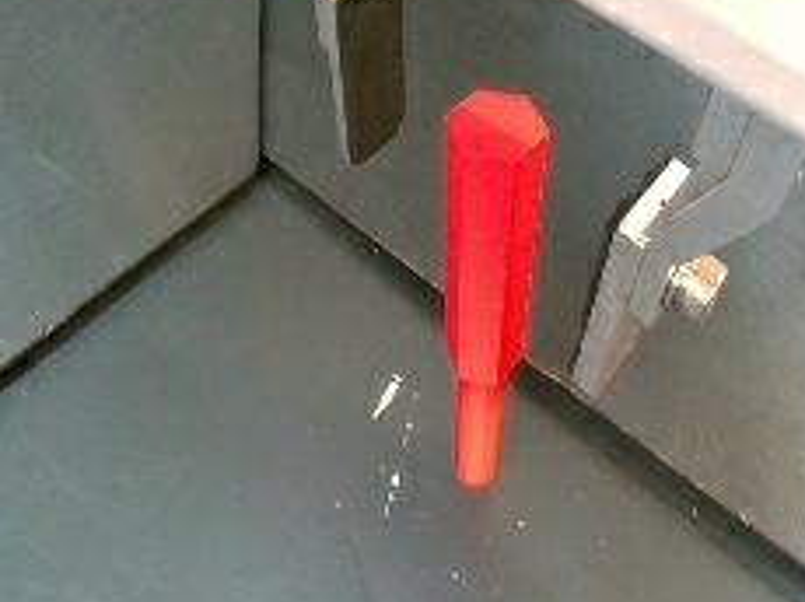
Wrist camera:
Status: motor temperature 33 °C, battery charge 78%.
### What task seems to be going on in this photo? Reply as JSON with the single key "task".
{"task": "picking up or placing a peg"}

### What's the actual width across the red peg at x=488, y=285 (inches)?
0.9 in

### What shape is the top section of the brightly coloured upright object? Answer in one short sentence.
It is a prism with flat sides and angular edges.

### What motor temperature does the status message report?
33 °C

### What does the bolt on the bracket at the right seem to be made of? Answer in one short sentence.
It seems to be made of metal.

